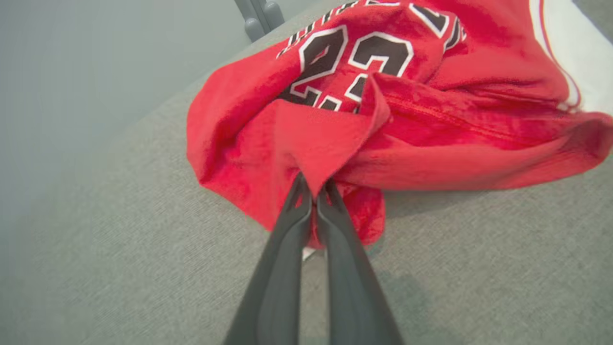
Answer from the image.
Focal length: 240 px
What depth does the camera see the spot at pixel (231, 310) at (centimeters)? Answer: 16.4 centimeters
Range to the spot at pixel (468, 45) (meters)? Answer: 0.174 meters
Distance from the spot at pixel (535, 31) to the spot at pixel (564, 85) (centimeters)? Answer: 6.6 centimeters
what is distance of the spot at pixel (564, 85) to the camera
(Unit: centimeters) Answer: 15.1 centimeters
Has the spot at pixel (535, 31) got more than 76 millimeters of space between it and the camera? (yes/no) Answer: yes
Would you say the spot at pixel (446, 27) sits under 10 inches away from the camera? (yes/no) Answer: yes
